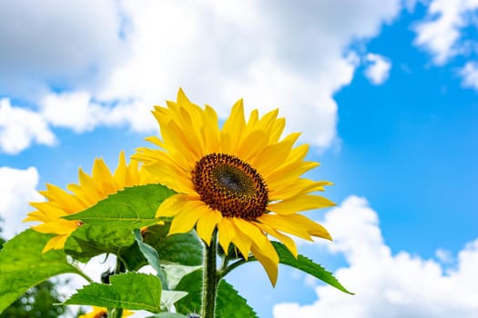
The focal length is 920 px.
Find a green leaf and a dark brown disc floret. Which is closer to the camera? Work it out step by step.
Green leaf: pixel (127, 207), depth ≈ 70.7 cm
Dark brown disc floret: pixel (230, 186), depth ≈ 79.5 cm
Compare the depths: 70.7 < 79.5
Closer to the camera: green leaf
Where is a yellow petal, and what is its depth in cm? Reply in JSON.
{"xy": [295, 225], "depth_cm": 73.0}
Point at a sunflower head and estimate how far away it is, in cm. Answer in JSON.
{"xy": [233, 179], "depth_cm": 80.5}
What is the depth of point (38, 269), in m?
0.91
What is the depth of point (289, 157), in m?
0.80
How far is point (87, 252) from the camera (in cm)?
87.4
